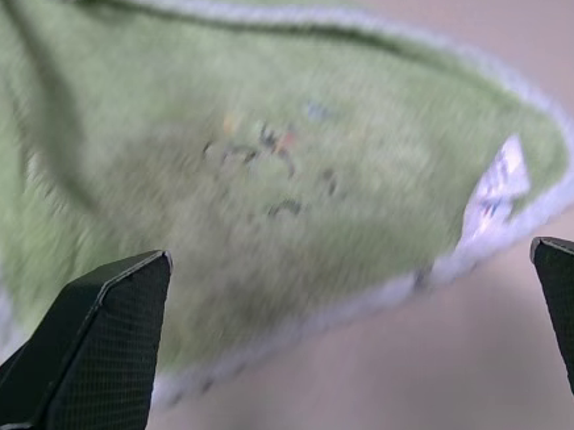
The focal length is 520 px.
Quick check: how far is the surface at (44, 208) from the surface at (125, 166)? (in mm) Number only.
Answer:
36
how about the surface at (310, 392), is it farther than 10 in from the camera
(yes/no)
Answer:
no
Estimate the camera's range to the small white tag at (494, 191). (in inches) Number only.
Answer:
7.5
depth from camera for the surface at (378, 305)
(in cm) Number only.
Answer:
15.4
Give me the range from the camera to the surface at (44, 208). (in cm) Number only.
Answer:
14.7
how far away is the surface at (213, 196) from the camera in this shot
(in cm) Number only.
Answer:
17.4
